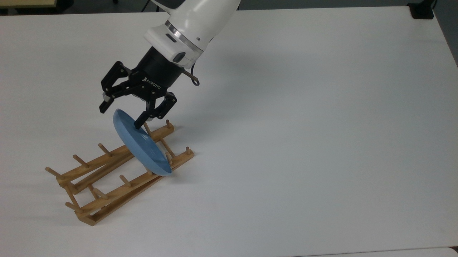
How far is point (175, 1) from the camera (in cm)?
56.2
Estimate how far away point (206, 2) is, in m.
0.55
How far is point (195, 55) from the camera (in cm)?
59.7
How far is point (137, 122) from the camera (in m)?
0.68
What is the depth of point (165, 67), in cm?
59.0
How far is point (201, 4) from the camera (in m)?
0.55
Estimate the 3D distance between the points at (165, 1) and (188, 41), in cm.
8.3
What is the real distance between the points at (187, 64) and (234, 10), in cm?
13.0
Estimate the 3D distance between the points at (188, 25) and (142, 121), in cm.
22.6
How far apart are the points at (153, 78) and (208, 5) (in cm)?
16.5
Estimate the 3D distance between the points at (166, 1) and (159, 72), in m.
0.13
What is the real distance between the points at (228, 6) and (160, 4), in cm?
13.3
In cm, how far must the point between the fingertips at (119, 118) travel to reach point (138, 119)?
4.1
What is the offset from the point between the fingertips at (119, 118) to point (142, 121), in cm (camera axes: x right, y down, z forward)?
4.3, 0.6, 1.4
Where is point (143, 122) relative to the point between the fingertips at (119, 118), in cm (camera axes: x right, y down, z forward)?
4.6, 0.7, 1.6
